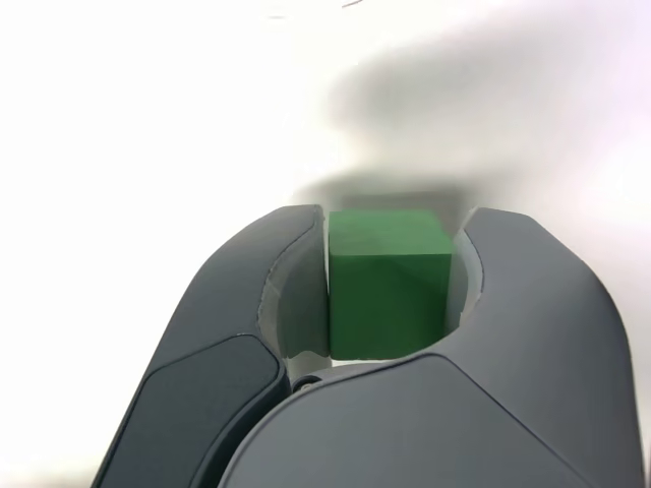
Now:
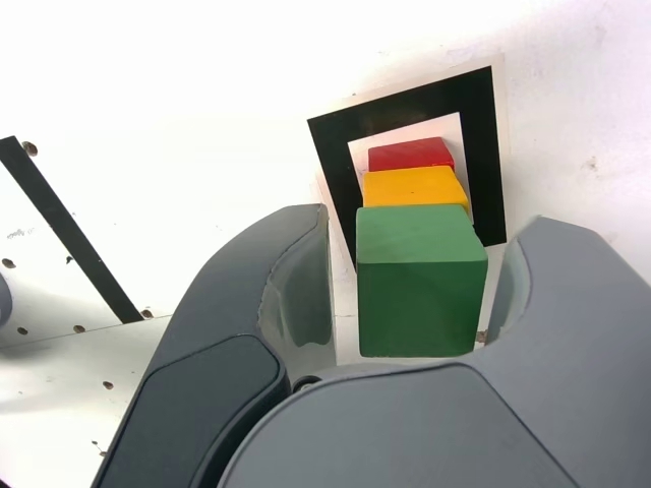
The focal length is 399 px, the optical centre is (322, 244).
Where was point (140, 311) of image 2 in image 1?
out of view
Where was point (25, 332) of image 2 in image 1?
out of view
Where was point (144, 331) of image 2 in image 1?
out of view
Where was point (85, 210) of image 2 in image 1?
out of view
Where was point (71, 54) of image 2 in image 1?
out of view
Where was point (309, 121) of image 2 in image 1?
hidden
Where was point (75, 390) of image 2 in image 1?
out of view
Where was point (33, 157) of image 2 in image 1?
out of view
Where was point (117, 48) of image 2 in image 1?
out of view
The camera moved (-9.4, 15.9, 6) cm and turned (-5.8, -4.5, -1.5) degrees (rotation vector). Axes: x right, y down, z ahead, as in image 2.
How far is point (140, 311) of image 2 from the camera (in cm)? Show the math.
Match in image 1: out of view, so can't triangulate
Estimated depth: about 30.0 cm
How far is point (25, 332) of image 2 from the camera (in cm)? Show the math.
Match in image 1: out of view, so can't triangulate
Estimated depth: about 32.3 cm
